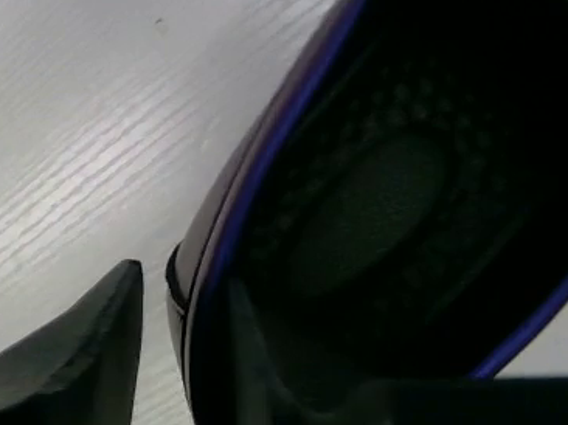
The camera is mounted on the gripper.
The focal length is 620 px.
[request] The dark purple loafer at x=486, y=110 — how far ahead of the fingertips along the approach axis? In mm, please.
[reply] 50
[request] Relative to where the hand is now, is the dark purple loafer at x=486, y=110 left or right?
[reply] right
